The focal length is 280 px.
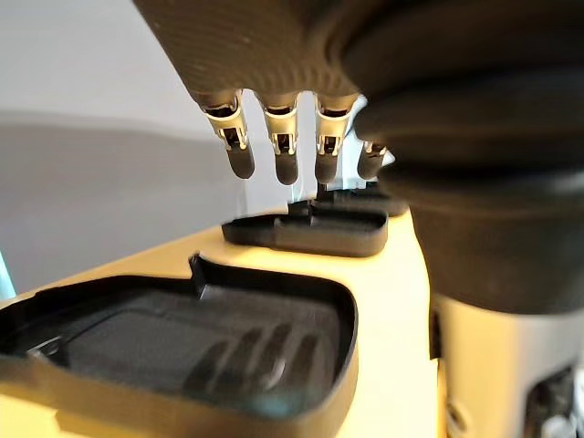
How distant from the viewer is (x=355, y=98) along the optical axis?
0.110m

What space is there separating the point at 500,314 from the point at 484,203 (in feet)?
0.088

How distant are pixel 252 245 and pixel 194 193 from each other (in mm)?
471

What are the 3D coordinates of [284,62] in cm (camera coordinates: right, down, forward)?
(-0.4, -4.2, 7.1)

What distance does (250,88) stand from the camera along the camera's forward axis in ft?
0.275

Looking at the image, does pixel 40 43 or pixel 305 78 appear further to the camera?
pixel 40 43

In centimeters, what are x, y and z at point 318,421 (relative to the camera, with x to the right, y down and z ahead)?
(0.9, 10.6, 15.1)

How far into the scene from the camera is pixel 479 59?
0.045m

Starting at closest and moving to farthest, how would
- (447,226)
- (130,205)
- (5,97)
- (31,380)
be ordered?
1. (447,226)
2. (31,380)
3. (5,97)
4. (130,205)

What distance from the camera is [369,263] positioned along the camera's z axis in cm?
39.7

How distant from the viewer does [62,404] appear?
6.82 inches

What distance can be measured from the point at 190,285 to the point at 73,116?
1.664 ft

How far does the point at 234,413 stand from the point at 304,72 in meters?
0.159

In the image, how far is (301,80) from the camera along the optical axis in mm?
78

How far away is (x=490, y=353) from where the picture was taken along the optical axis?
0.064 metres

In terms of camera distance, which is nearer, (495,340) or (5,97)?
(495,340)

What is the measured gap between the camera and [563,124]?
0.143 feet

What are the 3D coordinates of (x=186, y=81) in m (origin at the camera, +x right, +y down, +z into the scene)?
(-0.036, -0.045, 0.086)

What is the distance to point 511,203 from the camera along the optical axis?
0.049 meters

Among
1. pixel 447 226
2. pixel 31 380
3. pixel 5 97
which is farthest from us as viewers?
pixel 5 97

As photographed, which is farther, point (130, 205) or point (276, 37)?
point (130, 205)

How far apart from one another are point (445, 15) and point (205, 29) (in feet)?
0.170

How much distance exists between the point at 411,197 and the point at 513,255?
22mm
